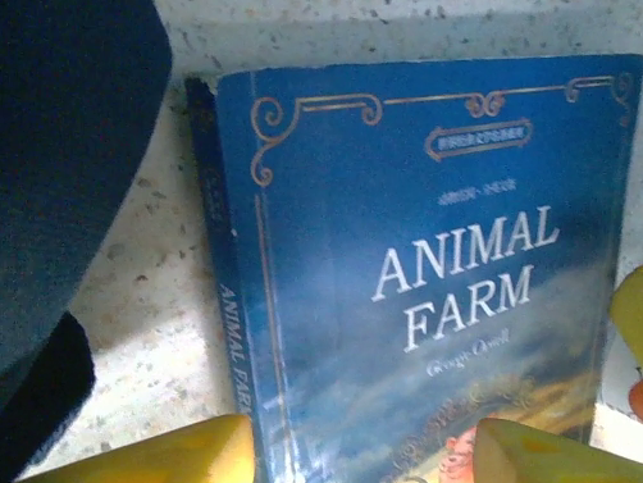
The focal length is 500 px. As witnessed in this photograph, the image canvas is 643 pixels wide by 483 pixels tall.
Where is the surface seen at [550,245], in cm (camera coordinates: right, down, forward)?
(7.5, 0.1, 15.9)

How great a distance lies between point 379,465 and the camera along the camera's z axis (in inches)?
5.75

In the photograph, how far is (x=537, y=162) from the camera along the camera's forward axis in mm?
145

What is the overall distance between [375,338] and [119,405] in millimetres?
63

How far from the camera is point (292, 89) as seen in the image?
0.329ft

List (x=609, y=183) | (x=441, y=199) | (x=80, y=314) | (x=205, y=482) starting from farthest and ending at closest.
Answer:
(x=609, y=183), (x=441, y=199), (x=80, y=314), (x=205, y=482)

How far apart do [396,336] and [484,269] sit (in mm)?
36

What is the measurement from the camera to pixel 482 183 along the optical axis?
13.6 cm

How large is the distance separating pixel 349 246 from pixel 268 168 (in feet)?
0.093

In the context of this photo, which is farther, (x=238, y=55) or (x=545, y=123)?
(x=545, y=123)

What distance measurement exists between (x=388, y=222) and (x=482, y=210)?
33 mm

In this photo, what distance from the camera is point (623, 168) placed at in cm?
16.8

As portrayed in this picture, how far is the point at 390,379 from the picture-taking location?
13.8 centimetres

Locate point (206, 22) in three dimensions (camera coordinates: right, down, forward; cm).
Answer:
(-2.3, -4.3, 10.2)

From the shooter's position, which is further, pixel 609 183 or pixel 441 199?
pixel 609 183

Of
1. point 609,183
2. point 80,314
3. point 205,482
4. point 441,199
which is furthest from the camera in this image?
point 609,183

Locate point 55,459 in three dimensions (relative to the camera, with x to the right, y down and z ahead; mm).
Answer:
(-56, 46, 107)

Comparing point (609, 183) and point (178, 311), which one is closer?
point (178, 311)

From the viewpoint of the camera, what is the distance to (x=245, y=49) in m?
0.107

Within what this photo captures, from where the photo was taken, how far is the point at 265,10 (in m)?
0.108

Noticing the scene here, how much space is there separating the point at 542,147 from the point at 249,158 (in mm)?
92

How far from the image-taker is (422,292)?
0.135 meters
